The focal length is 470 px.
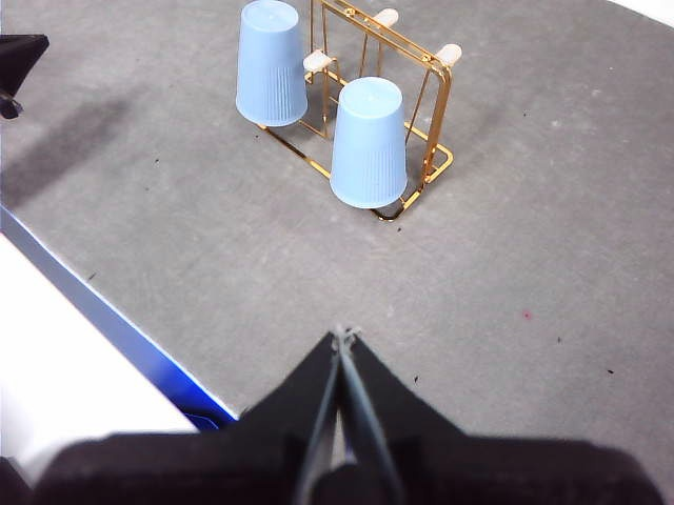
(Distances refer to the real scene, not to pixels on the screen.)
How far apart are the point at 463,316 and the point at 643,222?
0.24 metres

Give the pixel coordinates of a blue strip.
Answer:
(115, 320)

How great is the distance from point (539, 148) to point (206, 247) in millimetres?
405

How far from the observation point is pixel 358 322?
1.551 feet

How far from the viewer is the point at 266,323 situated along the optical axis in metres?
0.47

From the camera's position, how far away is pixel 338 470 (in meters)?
0.10

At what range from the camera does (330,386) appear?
0.332ft

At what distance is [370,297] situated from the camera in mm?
485

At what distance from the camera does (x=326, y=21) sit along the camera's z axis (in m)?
0.67

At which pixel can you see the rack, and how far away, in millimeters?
(437,104), 433 millimeters

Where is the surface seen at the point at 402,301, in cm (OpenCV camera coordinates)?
(5.9, 5.2, 48.4)

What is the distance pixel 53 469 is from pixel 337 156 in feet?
1.37

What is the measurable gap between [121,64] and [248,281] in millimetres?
365

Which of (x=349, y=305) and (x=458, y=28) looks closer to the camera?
(x=349, y=305)

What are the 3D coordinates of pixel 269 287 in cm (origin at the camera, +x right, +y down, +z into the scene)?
(-7.8, 3.8, 48.7)

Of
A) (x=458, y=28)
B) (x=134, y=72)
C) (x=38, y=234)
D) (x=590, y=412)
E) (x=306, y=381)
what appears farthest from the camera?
(x=458, y=28)

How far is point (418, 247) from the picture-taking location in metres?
0.51

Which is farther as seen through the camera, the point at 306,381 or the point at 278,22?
the point at 278,22

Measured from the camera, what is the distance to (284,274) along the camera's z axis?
49.5cm
